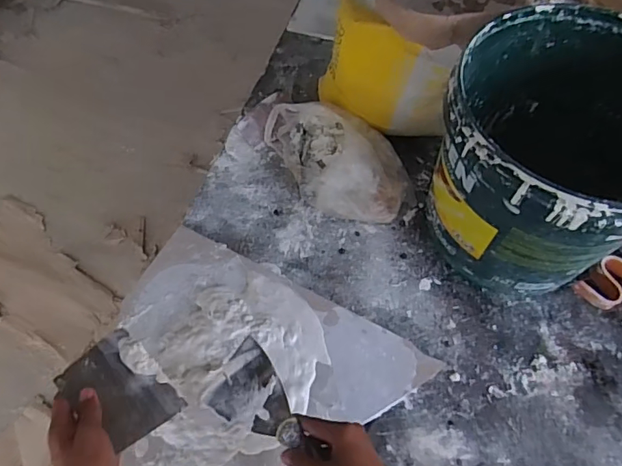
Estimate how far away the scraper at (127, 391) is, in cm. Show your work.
Endpoints: (84, 352), (152, 432)
Actual span ≈ 10.9 cm
Span in the image = sqrt((152 - 84)^2 + (432 - 352)^2) = 105 px
Focal length ≈ 500 px
Depth = focal length * actual span / span in the image = 500 * 10.9 / 105 = 51.9 cm
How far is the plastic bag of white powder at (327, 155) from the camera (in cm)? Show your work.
Endpoints: (264, 124), (405, 196)
Actual span ≈ 27.8 cm
Span in the image = sqrt((405 - 264)^2 + (196 - 124)^2) = 158 px
Depth = focal length * actual span / span in the image = 500 * 27.8 / 158 = 88.0 cm
